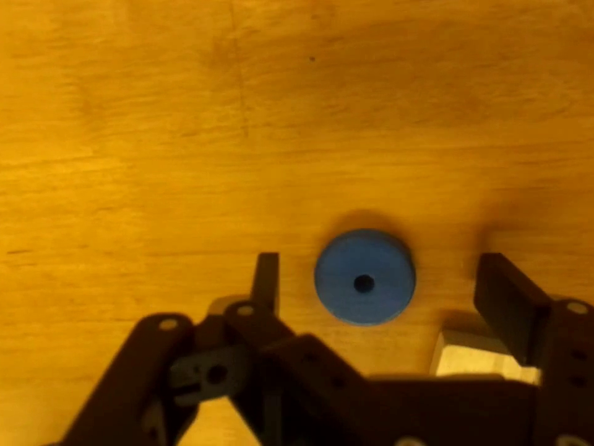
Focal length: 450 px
(1) Which has the larger distance to the camera, the spot at <429, 402> or the wooden holder at <468, 362>?
a. the spot at <429, 402> b. the wooden holder at <468, 362>
Solution: b
(2) Tell me whether the table at <91, 124> is closer to the camera than the spot at <397, 383>.
a. No b. Yes
Solution: a
(3) How far back from the lens is the spot at <278, 100>?
a. 7.6 cm b. 16.4 cm
Solution: b
(4) does the camera sit more than 38 cm from the spot at <266, 237>
a. Yes b. No
Solution: b
